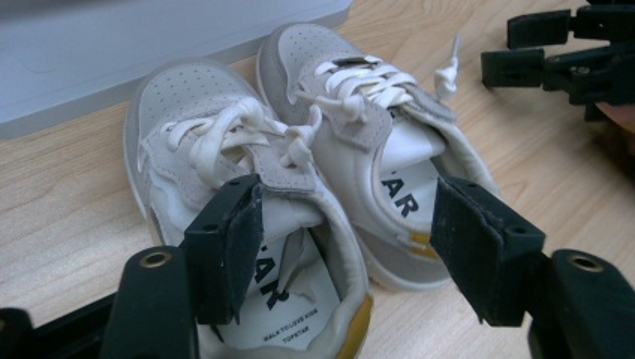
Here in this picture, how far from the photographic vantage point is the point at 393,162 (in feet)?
0.45

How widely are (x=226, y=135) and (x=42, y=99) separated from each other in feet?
0.43

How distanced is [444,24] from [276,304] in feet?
0.82

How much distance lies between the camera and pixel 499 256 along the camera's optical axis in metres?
0.07

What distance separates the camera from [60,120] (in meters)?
0.17

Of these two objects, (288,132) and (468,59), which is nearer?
(288,132)

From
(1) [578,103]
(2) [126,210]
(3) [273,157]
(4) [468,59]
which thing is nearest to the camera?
(3) [273,157]

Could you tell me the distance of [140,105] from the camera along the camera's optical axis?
0.462 feet

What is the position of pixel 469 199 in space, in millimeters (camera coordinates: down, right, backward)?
(5, 39, -82)

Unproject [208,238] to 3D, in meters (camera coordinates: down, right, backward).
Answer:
(0.012, -0.022, -0.067)

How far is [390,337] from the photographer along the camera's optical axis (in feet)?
0.51

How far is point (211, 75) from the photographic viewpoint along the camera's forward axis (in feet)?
0.50

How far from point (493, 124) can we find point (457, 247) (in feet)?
0.57

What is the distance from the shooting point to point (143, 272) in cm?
6.1

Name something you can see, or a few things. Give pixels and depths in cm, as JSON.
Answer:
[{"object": "small white shoe", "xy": [183, 106], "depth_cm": 14.0}]

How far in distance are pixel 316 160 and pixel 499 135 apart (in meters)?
0.16

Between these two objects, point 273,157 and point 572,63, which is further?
point 572,63

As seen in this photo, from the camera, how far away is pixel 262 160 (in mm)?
101
